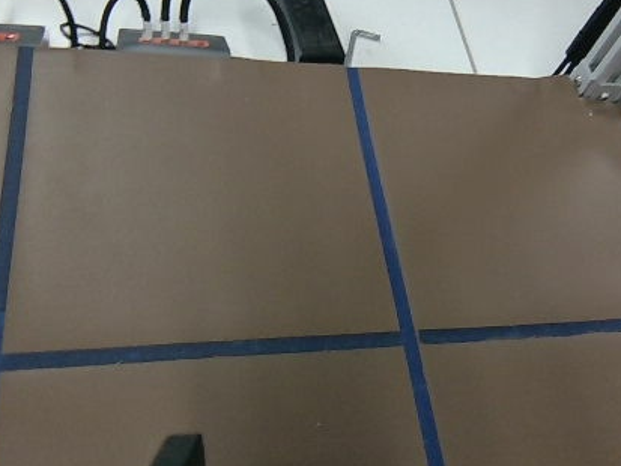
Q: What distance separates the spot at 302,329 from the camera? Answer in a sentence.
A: Measured from the camera, the spot at 302,329 is 435 millimeters away.
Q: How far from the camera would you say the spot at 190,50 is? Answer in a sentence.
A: As far as I can tell, the spot at 190,50 is 609 millimeters from the camera.
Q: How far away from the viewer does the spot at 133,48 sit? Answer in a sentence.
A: The spot at 133,48 appears at a camera distance of 581 millimeters.
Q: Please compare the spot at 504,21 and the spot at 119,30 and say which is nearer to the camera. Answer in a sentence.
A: In the depth comparison of the spot at 504,21 and the spot at 119,30, the closer one is the spot at 119,30.
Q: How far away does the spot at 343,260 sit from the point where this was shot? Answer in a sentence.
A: The range from the camera to the spot at 343,260 is 466 millimeters.
